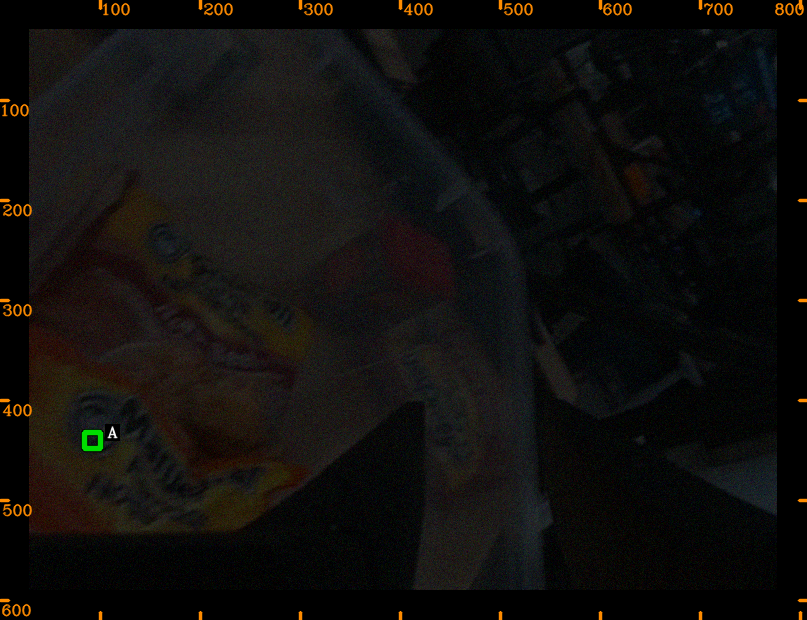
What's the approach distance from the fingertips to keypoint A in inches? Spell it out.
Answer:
Two inches
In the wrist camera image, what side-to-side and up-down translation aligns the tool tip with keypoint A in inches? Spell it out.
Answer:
Left by five inches, then down by two inches
